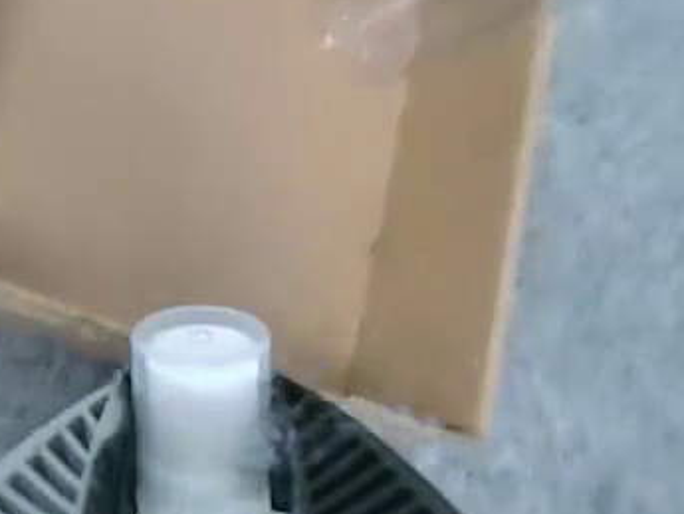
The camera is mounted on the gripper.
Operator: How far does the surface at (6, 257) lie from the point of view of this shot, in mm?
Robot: around 232 mm
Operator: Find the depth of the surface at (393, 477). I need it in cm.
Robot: around 10.7 cm
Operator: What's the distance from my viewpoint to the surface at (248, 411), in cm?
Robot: around 12.3 cm
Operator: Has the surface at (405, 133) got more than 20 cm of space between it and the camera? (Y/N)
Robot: Y
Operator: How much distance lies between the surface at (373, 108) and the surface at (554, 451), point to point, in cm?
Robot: around 14.4 cm
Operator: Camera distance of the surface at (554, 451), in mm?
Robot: around 343 mm
